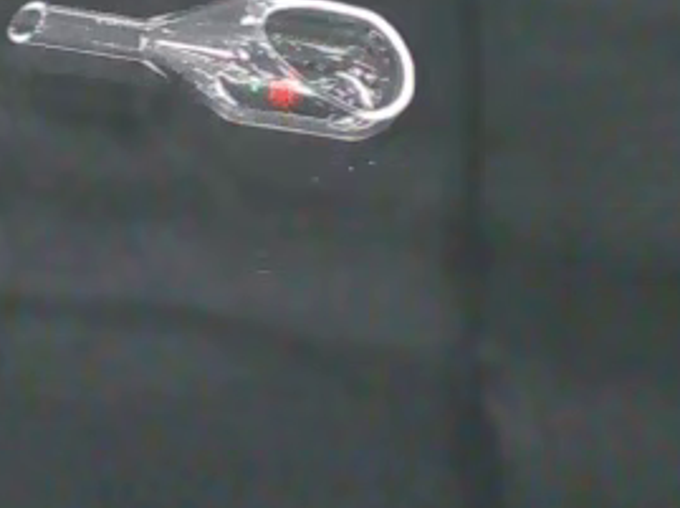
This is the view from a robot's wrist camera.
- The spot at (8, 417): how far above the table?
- 0.0 centimetres
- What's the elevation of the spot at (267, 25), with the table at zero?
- 2.3 centimetres
